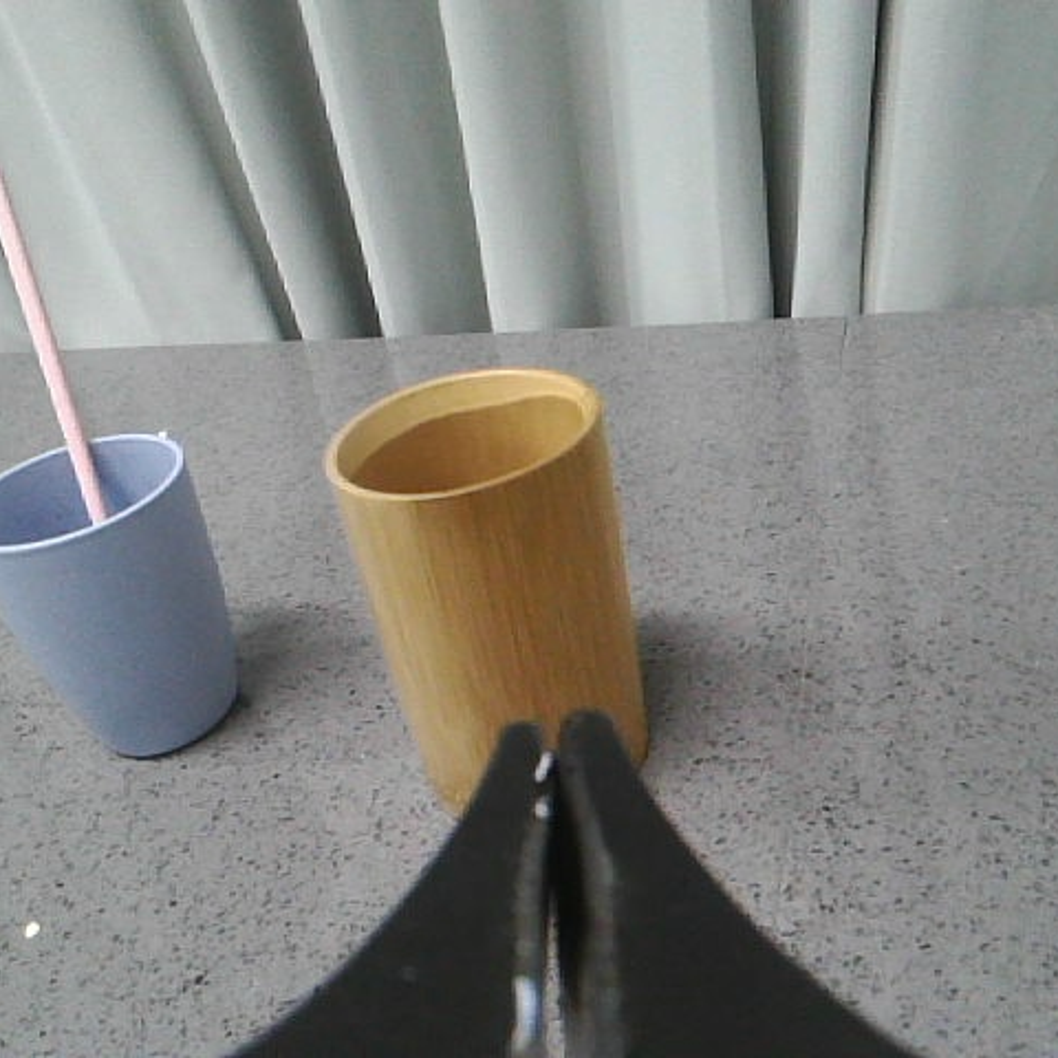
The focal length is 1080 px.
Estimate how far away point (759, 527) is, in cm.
48.1
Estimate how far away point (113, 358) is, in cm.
80.6
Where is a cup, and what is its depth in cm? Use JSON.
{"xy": [115, 605], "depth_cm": 36.5}
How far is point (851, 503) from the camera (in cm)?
48.5
